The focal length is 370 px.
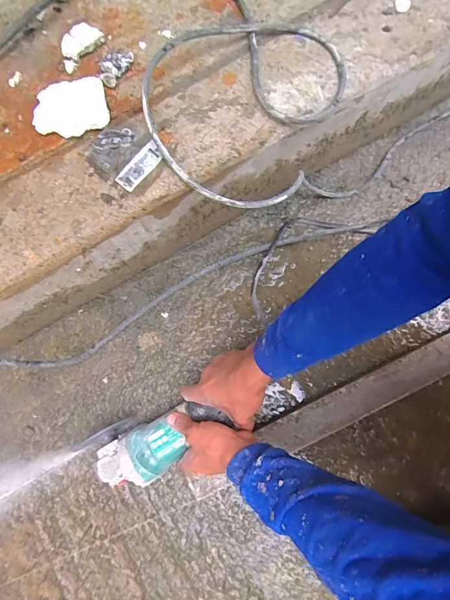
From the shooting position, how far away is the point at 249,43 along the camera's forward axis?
45.7 centimetres

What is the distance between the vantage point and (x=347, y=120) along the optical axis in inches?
19.87

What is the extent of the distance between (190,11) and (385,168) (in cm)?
37.9

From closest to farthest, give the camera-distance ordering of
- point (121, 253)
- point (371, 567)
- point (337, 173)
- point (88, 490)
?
point (371, 567)
point (121, 253)
point (88, 490)
point (337, 173)

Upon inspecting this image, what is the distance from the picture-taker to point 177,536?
0.538 metres

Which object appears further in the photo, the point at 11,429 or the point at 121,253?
the point at 11,429

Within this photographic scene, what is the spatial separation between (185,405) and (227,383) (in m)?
0.088

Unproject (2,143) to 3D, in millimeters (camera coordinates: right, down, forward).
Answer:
(-272, -191, 449)

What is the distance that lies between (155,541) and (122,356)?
0.904ft

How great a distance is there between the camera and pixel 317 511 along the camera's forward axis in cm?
32.6

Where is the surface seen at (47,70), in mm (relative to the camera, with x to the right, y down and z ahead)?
(-222, -287, 459)

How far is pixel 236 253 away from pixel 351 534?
417mm

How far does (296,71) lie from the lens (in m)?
0.456

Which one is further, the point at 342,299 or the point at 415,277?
the point at 342,299

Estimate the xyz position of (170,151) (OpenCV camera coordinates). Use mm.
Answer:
(-66, -179, 443)

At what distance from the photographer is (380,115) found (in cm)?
54.7

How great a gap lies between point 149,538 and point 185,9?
726mm

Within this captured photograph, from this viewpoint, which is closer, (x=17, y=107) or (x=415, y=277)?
(x=415, y=277)

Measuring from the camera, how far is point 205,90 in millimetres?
453

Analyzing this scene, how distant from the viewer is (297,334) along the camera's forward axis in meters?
0.375

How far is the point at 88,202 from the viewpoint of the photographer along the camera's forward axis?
0.436 meters

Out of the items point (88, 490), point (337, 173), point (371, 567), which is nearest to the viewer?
point (371, 567)

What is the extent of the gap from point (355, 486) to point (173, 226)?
15.08 inches
